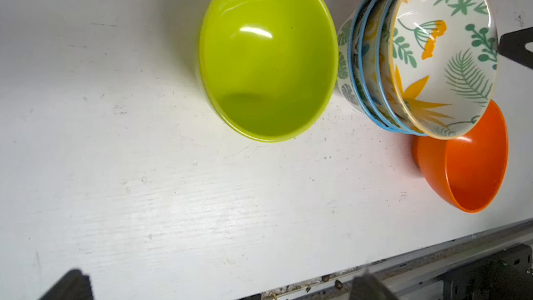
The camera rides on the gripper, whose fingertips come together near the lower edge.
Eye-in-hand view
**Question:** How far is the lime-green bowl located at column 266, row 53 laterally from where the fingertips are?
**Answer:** right: 1.3 in

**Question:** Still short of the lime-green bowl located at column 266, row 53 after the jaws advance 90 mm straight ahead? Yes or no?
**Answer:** yes

